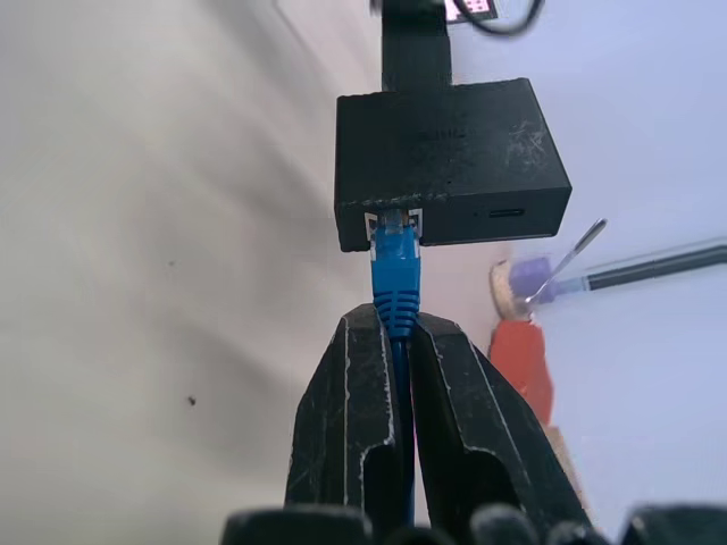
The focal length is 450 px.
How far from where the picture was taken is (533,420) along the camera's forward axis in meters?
0.064

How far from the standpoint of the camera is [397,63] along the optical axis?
152mm

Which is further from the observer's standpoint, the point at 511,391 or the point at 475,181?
the point at 475,181

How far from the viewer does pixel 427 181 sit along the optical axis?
113 mm

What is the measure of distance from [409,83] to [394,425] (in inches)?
4.73

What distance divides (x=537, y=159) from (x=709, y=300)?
2.484ft

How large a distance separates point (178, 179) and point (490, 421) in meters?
0.170

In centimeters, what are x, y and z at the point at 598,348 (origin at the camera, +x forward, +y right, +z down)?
(72.9, 39.3, 12.4)

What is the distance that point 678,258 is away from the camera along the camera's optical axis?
2.361ft

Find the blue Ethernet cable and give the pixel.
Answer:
(395,279)

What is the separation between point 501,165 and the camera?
0.112 meters

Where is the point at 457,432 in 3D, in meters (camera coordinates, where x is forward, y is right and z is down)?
(0.061, 0.014, 0.022)

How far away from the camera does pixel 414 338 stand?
89mm

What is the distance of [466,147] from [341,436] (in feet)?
0.279

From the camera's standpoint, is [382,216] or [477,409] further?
[382,216]

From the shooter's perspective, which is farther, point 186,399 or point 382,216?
point 186,399

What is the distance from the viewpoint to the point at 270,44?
0.909 ft

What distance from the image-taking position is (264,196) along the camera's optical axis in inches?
9.04
